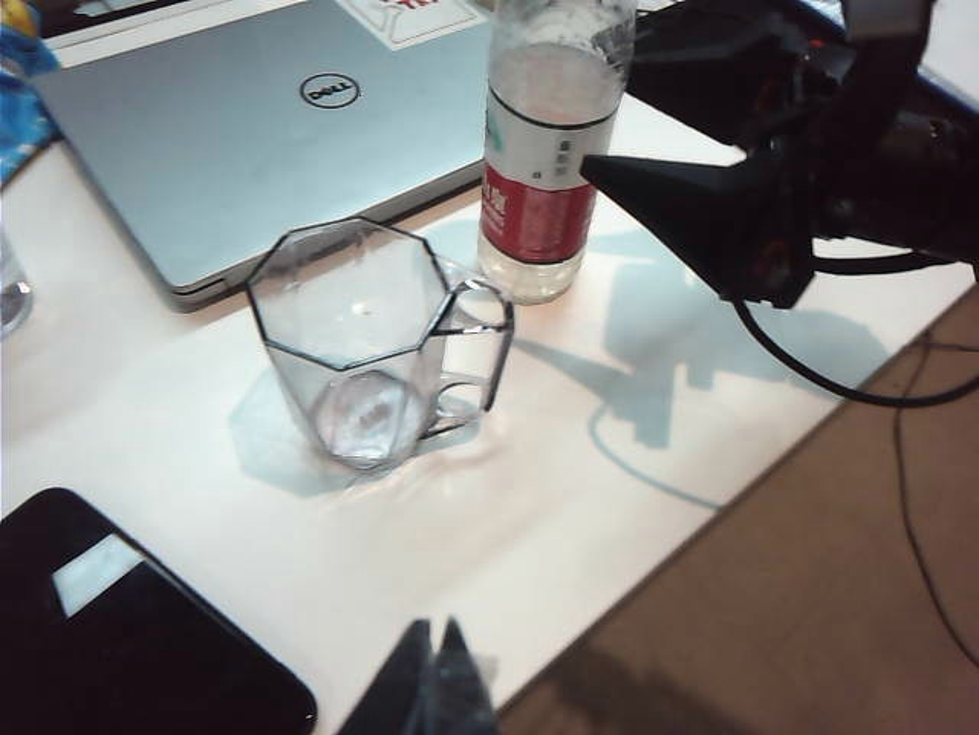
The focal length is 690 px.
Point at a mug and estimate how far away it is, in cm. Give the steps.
Pixel: (358, 310)
Endpoints: (334, 223), (439, 432)
Apparent size = sqrt((439 - 334)^2 + (432 - 223)^2) = 234 px
Actual size: about 11.3 cm
Depth = focal length * actual size / apparent size = 690 * 11.3 / 234 = 33.3 cm
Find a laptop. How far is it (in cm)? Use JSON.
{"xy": [230, 137], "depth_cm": 44.5}
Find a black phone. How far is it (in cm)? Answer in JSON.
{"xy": [113, 650], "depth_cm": 27.8}
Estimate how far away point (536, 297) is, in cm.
41.2
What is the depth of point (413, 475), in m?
0.344
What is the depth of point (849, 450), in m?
1.358
